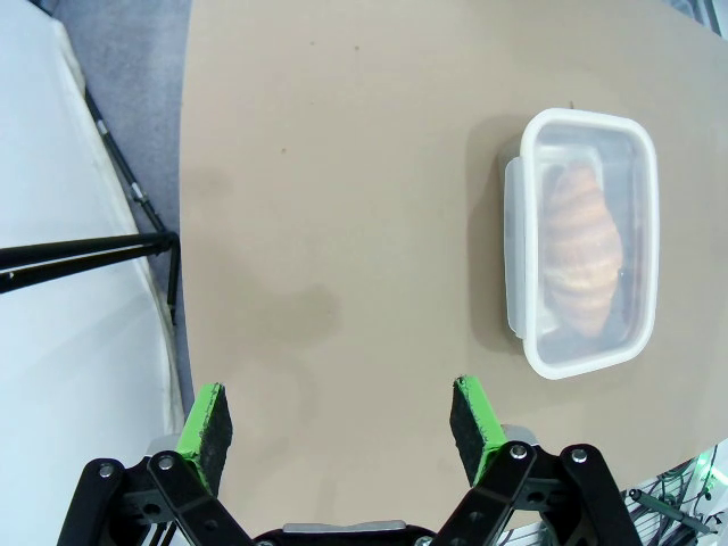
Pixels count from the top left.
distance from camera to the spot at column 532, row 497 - 3.7 inches
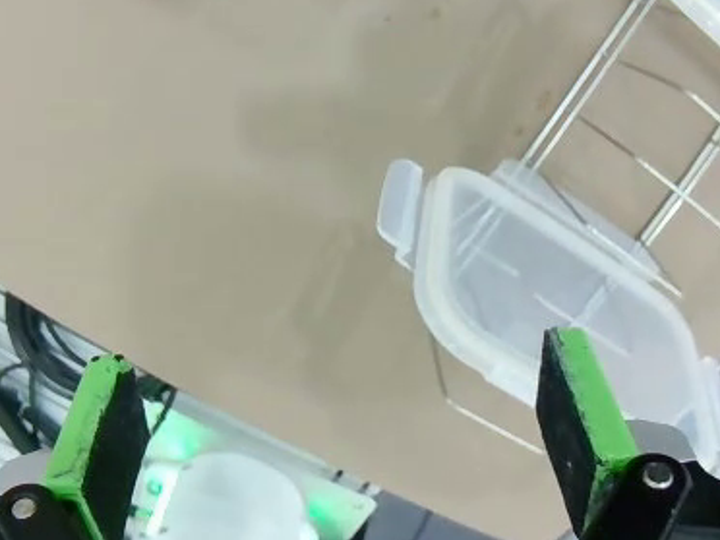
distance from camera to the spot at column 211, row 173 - 15.8 inches
